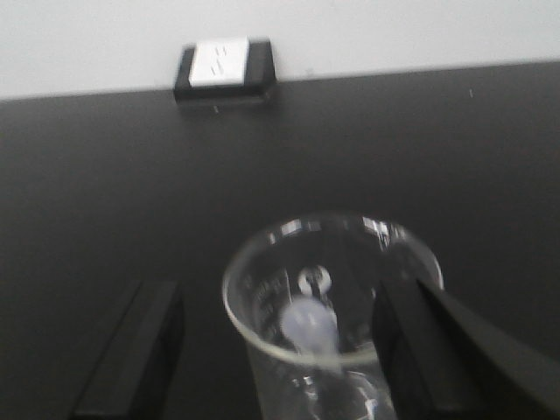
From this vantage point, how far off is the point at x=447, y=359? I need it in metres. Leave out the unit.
0.082

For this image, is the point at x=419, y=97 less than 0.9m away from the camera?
Yes.

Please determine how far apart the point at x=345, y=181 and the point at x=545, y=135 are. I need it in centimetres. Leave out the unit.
20.6

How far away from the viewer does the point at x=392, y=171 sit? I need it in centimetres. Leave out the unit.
40.6

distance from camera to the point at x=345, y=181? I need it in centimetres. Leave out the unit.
40.1

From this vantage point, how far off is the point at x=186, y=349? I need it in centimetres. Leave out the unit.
25.0

